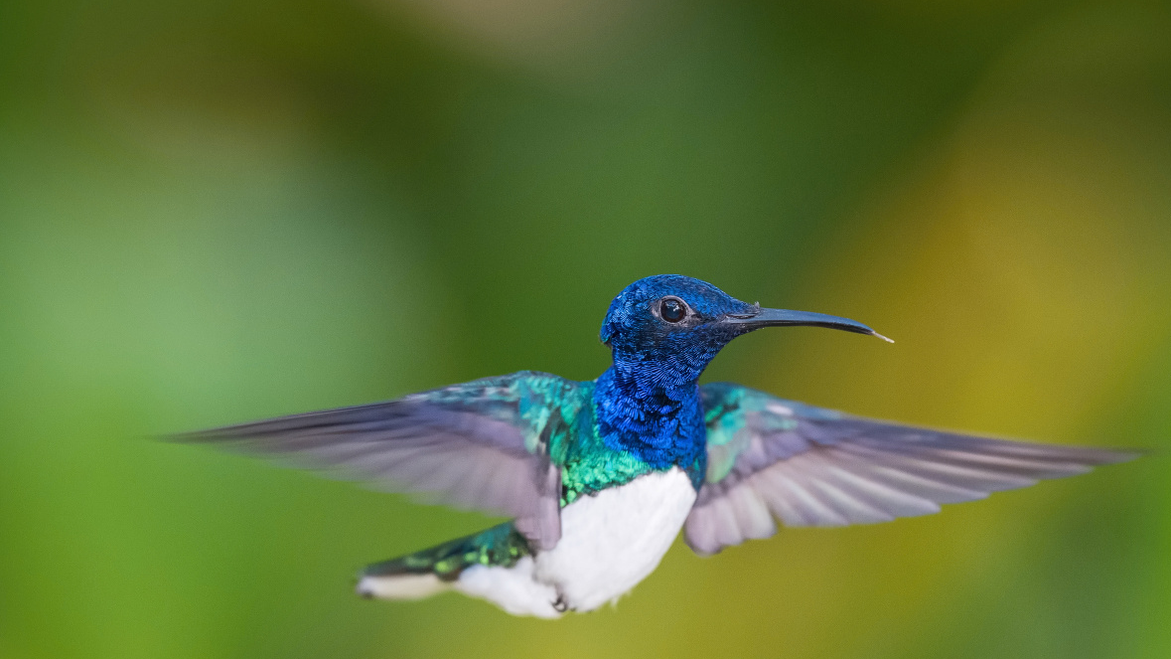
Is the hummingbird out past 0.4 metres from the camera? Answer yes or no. No
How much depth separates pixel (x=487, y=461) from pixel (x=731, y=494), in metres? 0.048 metres
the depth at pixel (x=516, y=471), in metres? 0.209 metres
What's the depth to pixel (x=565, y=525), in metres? 0.213 metres
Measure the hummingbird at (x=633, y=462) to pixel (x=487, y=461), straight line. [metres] 0.019 metres
